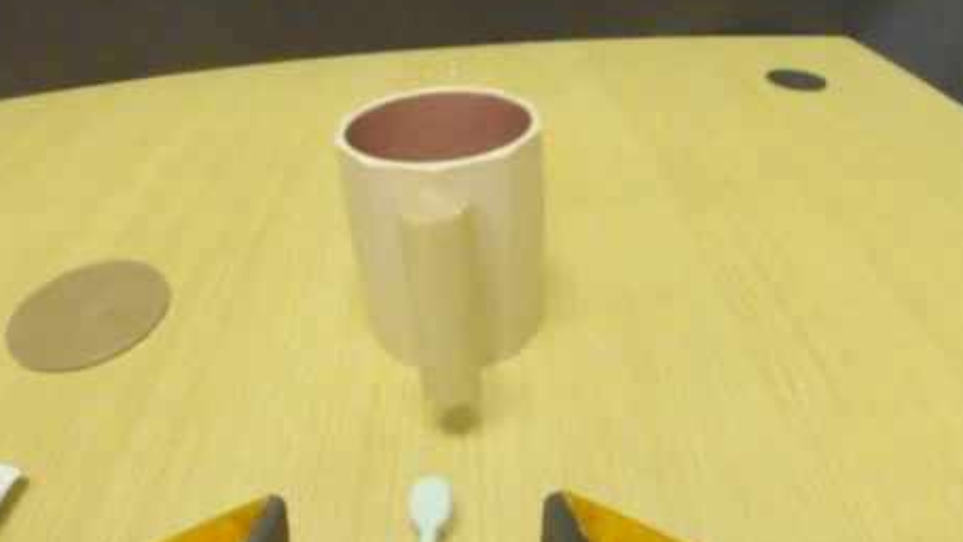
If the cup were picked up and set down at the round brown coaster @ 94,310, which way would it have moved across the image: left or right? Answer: left
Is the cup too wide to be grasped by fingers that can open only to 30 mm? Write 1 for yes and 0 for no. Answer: 1
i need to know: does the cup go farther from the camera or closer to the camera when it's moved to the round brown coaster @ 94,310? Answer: farther
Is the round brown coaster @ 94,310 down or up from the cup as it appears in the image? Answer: down
